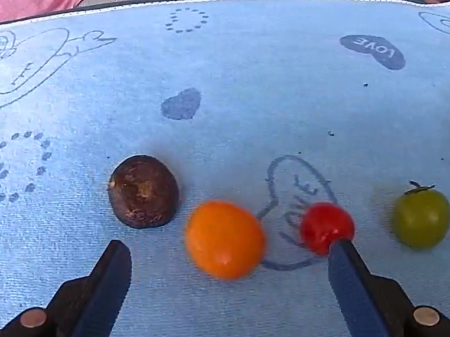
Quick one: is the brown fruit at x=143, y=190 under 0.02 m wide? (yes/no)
no

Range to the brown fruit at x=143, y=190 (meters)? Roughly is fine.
Looks like 0.19 m.

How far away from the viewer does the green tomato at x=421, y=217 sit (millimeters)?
The camera is 176 mm from the green tomato at x=421, y=217.

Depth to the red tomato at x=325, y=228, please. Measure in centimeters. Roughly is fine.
About 18 cm from the camera.

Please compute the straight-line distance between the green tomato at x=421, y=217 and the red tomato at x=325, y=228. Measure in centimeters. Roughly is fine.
6 cm

